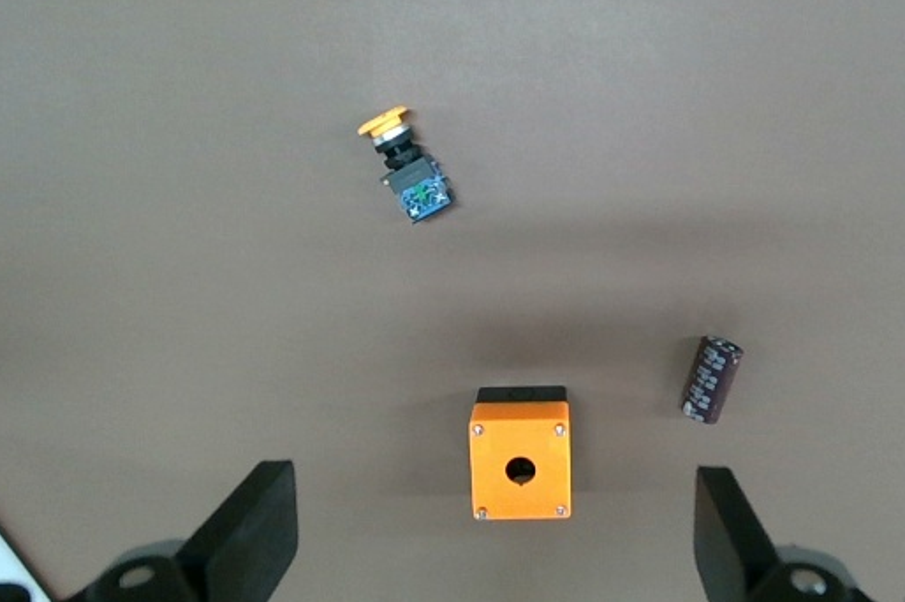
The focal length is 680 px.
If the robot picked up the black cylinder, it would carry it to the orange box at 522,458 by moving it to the left in the frame.
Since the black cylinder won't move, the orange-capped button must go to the right in the image to meet it.
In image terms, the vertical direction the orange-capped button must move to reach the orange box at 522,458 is down.
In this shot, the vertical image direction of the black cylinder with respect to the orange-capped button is down.
